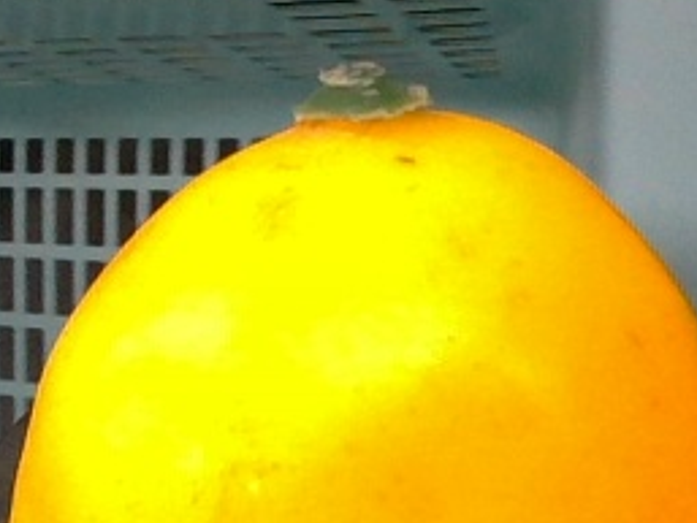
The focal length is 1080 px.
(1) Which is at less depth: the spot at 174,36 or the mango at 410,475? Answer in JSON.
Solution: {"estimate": "mango at 410,475"}
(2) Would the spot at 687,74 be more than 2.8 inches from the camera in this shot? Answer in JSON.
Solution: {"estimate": true}
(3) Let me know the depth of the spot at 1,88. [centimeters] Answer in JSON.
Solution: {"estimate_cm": 38.0}
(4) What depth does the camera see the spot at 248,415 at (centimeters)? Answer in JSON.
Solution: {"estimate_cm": 6.7}
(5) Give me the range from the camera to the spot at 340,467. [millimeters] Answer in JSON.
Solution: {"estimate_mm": 66}
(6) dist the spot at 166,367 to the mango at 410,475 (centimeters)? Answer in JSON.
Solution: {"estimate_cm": 1.7}
